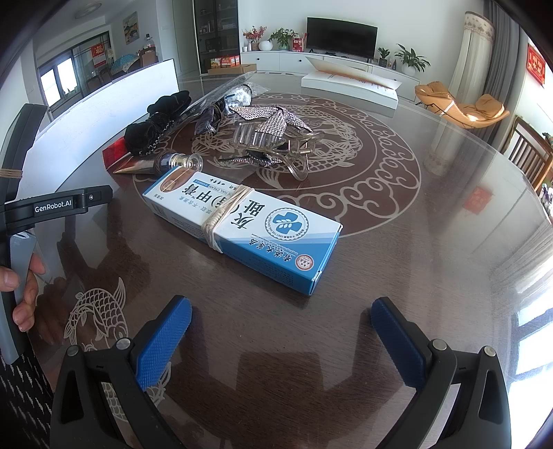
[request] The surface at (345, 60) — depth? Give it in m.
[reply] 1.813 m
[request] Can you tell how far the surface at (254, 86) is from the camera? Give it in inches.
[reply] 12.4 in
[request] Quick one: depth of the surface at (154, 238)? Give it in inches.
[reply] 5.6 in
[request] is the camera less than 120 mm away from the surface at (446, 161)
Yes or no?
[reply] no
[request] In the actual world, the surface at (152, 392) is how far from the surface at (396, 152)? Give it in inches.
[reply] 12.7 in
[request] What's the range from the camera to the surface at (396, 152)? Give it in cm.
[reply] 21.9 cm
